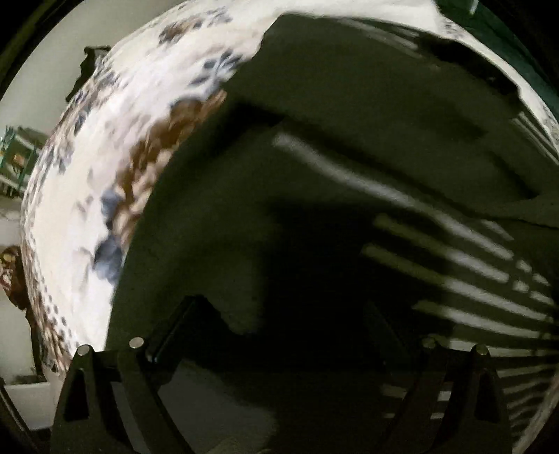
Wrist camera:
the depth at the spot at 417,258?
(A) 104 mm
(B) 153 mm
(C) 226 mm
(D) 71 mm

A

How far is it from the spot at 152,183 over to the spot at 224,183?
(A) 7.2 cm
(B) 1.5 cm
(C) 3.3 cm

A

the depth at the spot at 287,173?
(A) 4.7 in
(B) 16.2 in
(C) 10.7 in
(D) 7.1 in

A

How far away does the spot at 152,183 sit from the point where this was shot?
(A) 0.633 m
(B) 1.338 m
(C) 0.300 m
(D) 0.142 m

D

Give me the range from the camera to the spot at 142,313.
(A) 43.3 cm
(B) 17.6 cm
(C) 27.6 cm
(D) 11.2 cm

D

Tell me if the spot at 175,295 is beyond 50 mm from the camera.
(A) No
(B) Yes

B

